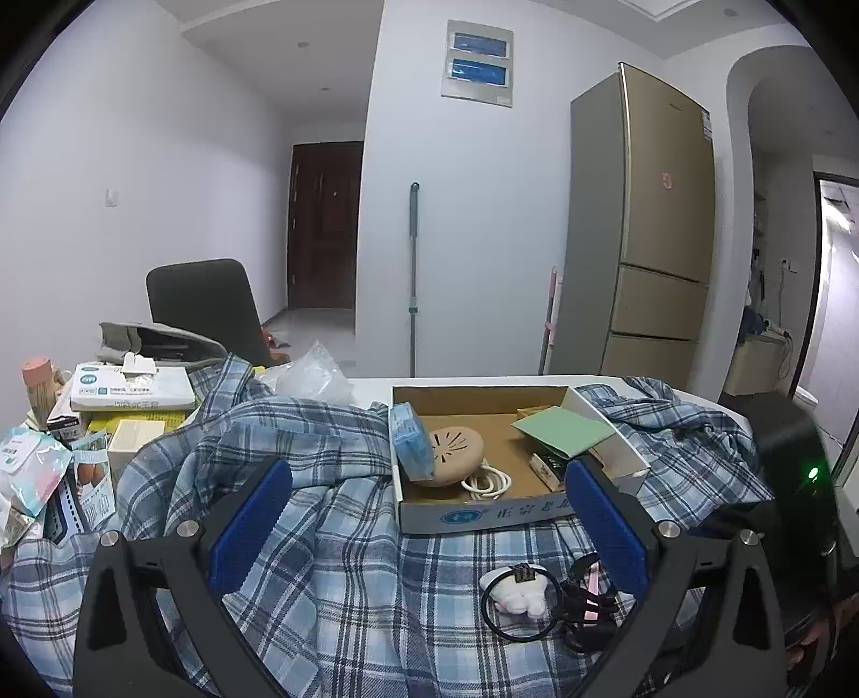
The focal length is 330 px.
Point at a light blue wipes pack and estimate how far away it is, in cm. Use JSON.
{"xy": [409, 437], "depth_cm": 24.8}
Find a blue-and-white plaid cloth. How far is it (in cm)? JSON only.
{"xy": [344, 604], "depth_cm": 16.9}
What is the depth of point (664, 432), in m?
0.368
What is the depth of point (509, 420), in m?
0.403
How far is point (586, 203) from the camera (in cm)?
116.0
